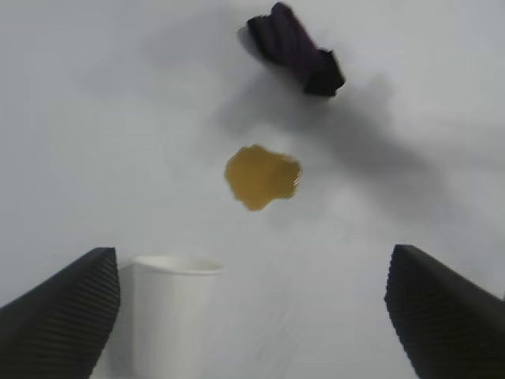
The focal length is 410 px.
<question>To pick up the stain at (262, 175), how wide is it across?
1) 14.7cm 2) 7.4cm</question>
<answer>2</answer>
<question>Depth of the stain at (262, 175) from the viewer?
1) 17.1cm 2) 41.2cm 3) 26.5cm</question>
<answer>2</answer>
